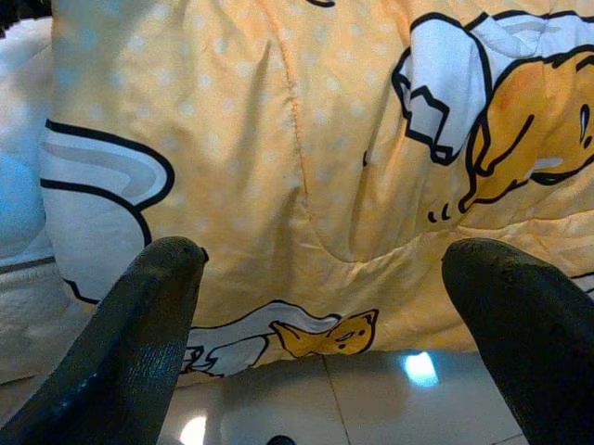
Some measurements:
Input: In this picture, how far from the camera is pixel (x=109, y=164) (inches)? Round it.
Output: around 10 in
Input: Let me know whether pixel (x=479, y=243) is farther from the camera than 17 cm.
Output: no
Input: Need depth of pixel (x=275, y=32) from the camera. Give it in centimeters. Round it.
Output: around 27 cm
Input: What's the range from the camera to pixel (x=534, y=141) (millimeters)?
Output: around 315 mm
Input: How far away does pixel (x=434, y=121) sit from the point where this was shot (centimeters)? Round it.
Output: around 29 cm
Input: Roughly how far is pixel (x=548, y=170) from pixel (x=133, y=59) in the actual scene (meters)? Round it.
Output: around 0.35 m
